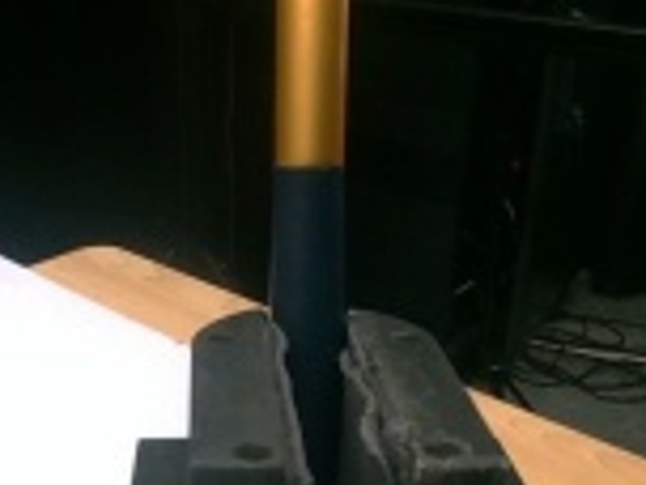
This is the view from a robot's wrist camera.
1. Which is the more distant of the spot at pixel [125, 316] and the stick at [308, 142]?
Looks like the spot at pixel [125, 316].
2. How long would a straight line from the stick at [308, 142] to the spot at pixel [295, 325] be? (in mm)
Estimated: 17mm.
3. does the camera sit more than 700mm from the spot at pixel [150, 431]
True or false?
false
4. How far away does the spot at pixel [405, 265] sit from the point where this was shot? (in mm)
Looks like 1754mm.
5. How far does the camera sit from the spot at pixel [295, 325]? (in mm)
Approximately 88mm.
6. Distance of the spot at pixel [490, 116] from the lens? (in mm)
I'd estimate 1677mm.
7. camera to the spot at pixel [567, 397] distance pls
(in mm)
1851mm, roughly.
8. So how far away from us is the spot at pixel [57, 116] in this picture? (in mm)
Looks like 1289mm.
